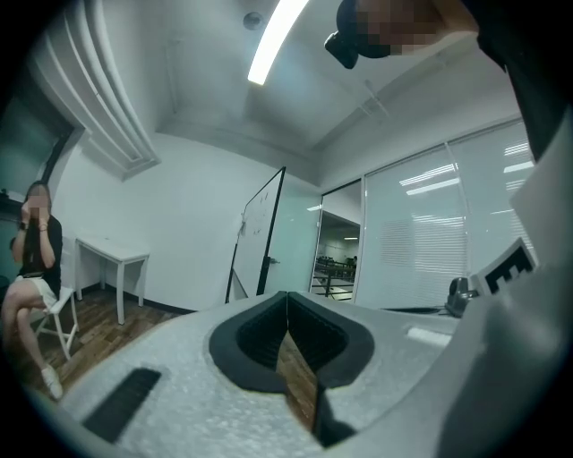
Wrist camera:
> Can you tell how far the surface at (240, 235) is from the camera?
About 165.9 cm.
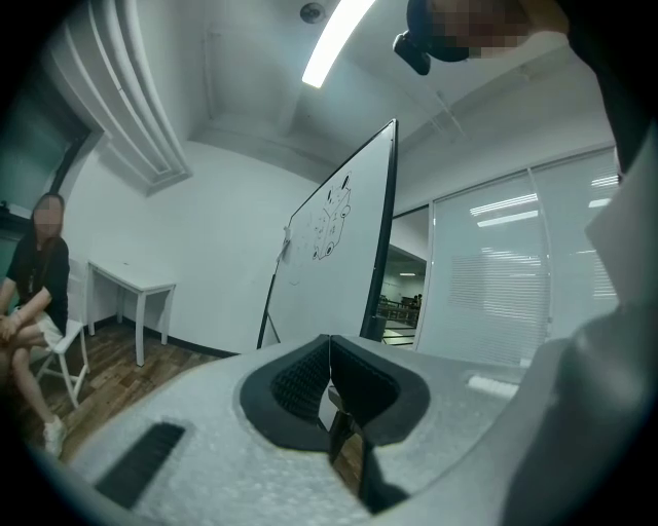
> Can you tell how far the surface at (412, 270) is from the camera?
About 275.8 cm.
